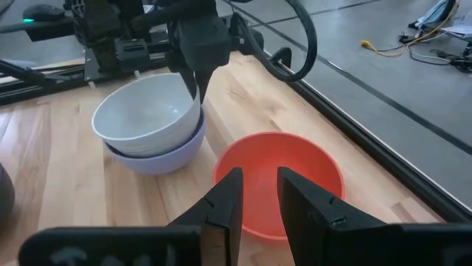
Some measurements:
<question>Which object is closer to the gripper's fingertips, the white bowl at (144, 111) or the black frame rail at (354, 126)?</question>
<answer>white bowl</answer>
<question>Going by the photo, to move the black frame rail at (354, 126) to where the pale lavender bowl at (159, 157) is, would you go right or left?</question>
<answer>left</answer>
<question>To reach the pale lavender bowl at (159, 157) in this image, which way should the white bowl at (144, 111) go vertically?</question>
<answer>down</answer>
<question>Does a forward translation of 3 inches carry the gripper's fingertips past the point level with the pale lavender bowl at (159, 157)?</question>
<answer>no</answer>
